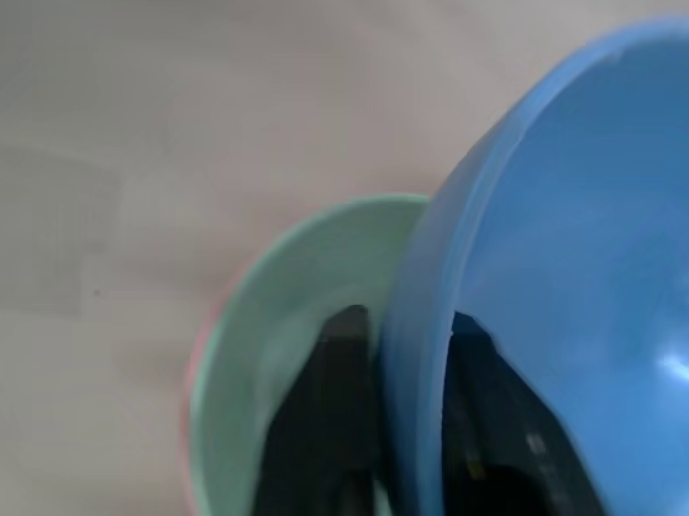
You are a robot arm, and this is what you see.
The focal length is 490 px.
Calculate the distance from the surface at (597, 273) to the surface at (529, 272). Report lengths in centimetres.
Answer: ~2.4 cm
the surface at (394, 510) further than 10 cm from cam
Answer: no
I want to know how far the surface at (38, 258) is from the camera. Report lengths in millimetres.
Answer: ~172 mm
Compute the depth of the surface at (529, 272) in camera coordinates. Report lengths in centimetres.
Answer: ~12.6 cm
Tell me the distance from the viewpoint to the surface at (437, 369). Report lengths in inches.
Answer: ~2.5 in
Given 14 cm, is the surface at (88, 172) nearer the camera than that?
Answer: no
